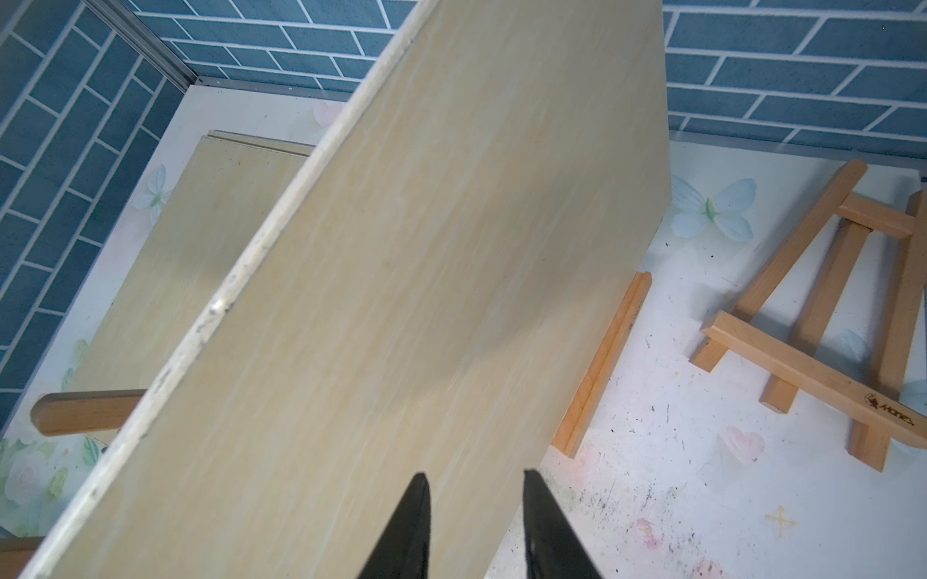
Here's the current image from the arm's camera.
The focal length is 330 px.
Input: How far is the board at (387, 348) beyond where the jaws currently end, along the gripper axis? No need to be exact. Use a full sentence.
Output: Measured along the approach axis, the fingertips are short of the board at (387, 348) by 0.05 metres.
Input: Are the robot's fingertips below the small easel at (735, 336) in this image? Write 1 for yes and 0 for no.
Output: 1.
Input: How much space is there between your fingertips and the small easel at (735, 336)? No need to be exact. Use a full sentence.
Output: From the fingertips, the distance to the small easel at (735, 336) comes to 0.35 metres.
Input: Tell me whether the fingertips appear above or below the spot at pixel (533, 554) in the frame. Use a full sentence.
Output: The fingertips appear above the spot at pixel (533, 554) in the frame.
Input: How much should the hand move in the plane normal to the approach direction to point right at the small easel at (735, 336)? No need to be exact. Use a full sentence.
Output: To center the small easel at (735, 336) on the tool axis, the gripper moves 0.26 metres to the right and 0.09 metres down.
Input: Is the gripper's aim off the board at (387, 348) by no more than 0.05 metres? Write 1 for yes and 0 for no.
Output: 1
